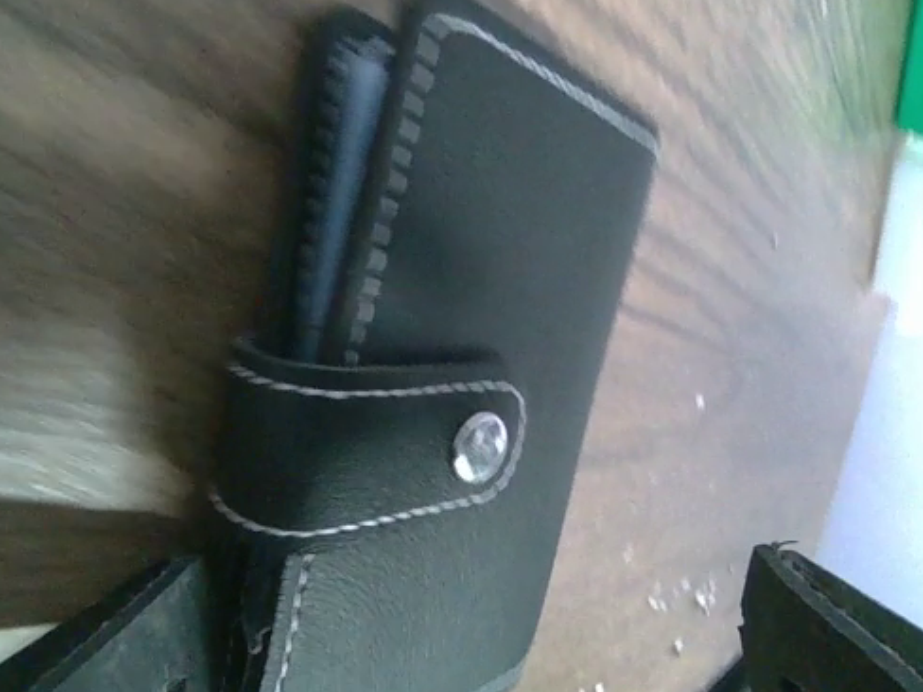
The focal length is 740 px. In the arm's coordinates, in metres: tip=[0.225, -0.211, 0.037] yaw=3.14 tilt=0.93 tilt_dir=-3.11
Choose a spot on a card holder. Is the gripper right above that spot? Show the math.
Card holder: pixel (415, 373)
Where the gripper would land: (398, 555)
Error right in the picture: about 0.003 m
Error up in the picture: about 0.027 m
Picture right, in the arm's axes = (cos(yaw), sin(yaw)) = (cos(3.14), sin(3.14)) = (-1.000, 0.002)
Picture up, in the arm's axes = (-sin(yaw), cos(yaw)) = (-0.002, -1.000)
Move = error right * picture right + error up * picture up = 0.003 * (-1.000, 0.002) + 0.027 * (-0.002, -1.000) = (-0.003, -0.027) m
New position = tip + move = (0.225, -0.211) + (-0.003, -0.027) = (0.222, -0.238) m
Distance to move = sqrt((-0.003)^2 + (-0.027)^2) = 0.027 m
Lined up (within 0.02 m)? 0.027 >= 0.02, so no
